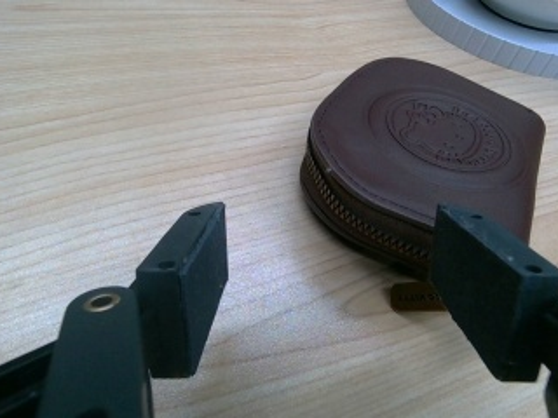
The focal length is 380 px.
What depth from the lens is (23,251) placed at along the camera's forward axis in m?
0.131

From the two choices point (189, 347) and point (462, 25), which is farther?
point (462, 25)

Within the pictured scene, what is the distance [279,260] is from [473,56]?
205 millimetres

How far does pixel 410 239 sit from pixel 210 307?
67 millimetres

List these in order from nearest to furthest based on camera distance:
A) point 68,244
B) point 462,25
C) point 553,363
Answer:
point 553,363, point 68,244, point 462,25

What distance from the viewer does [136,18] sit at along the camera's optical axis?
22.7cm

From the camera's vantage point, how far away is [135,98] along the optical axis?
0.184 m

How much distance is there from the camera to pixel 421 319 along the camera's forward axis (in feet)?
0.427

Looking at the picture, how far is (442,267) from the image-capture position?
0.299ft

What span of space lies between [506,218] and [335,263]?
0.060 meters

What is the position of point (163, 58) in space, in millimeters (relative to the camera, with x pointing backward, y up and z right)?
(-205, 81, -62)

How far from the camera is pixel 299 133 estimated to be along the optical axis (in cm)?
18.1

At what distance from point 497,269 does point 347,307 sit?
66mm

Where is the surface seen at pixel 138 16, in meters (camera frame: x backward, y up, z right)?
(-0.228, 0.115, -0.084)

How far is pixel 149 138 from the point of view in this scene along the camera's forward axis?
169 mm

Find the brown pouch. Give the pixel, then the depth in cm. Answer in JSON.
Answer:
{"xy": [428, 157], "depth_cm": 13.2}

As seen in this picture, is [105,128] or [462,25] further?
[462,25]

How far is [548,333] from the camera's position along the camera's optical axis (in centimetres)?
6.6
